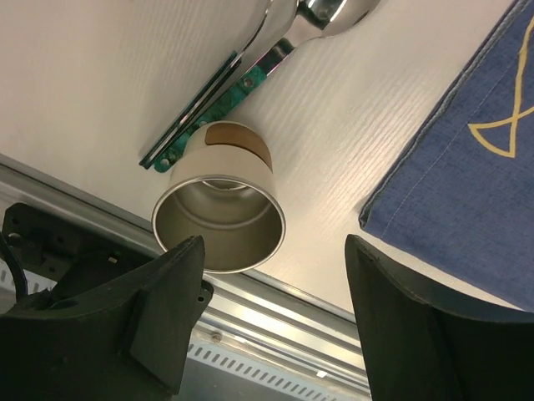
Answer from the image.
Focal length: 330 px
> How far should the hand move laterally to line up with the dark blue cloth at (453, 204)? (Unit: centimeters) Return JSON. Positive means right.
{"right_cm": 14.8}
> How far does the hand need to go straight ahead to be even with the dark blue cloth? (Unit: centimeters) Return JSON.
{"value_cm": 9.0}
> Hey, is the spoon at (318, 18) within 10 cm of your fingertips right now? Return JSON.
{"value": false}
